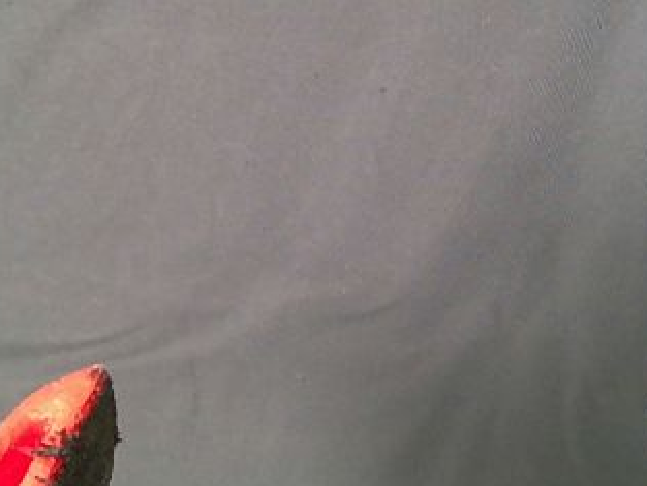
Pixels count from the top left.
<question>does the camera sit more than 0.1 m from the spot at [106, 226]
(Y/N)</question>
<answer>Y</answer>
<question>How far would I have to move to get from the spot at [106, 226] to the spot at [420, 133] in a straight line? In m, please.</question>
<answer>The spot at [420, 133] lies at a distance from the spot at [106, 226] of about 0.091 m.</answer>
<question>Compute the depth of the spot at [83, 257] in camera coordinates. In m, please.</question>
<answer>From the lens, the spot at [83, 257] is about 0.227 m away.</answer>
<question>The spot at [112, 27] closer than 0.53 m to the lens? (Y/N)</question>
<answer>Y</answer>
<question>Distance from the spot at [455, 402] to the spot at [112, 27]? In m, please.</question>
<answer>A string stretched from the spot at [112, 27] to the spot at [455, 402] would measure 0.139 m.</answer>
